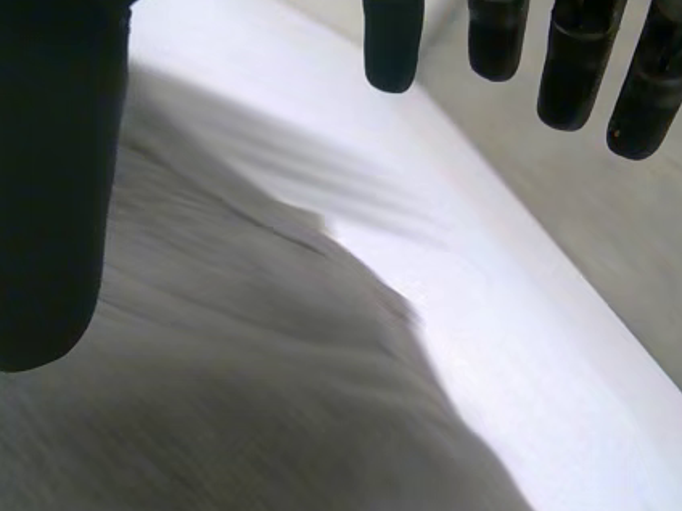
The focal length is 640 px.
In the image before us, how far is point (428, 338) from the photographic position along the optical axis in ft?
1.123

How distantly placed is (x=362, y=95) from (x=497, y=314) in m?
0.331

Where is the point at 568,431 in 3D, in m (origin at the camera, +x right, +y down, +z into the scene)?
(0.133, 0.103, 0.358)

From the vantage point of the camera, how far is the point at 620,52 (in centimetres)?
69.3

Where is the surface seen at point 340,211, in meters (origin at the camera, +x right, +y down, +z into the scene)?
(0.000, -0.027, 0.405)

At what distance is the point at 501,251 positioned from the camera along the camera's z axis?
0.550m

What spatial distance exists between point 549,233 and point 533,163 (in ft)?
0.306

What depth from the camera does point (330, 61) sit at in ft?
2.308

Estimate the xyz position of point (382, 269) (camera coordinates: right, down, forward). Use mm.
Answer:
(24, 8, 374)

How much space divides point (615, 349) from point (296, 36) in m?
0.458

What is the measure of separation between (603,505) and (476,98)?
0.618 meters

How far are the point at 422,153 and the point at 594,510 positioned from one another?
0.405 meters

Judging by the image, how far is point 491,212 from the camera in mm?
628

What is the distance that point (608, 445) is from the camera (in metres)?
0.377

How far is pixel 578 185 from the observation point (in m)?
0.704

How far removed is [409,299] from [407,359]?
0.060 meters

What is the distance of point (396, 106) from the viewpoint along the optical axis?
726 millimetres

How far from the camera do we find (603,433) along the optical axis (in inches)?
15.21
